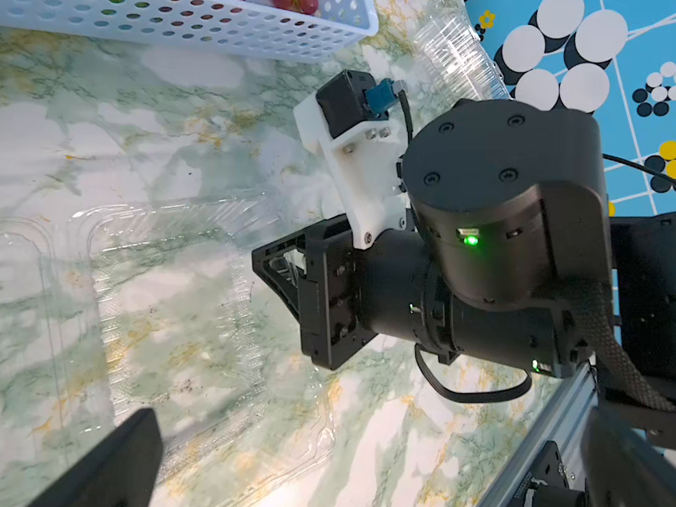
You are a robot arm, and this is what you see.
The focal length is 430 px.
Please determine whether the spot at pixel (x=459, y=463) is closer to the camera than the spot at pixel (x=434, y=143).
a. No b. Yes
a
How much further away from here is the spot at pixel (x=43, y=199) than the spot at pixel (x=432, y=202)?
a. 0.125 m b. 0.062 m
a
Where along the depth axis is the spot at pixel (x=232, y=396), counting from the camera?
a. 0.669 m b. 1.346 m c. 0.332 m
c
How far into the scene is the spot at pixel (x=217, y=318), counting from the camera?
a. 0.185 m b. 0.331 m
b
How far does the spot at pixel (x=217, y=318) sit from the spot at pixel (x=43, y=199)?
a. 0.133 m b. 0.048 m c. 0.080 m d. 0.029 m
a
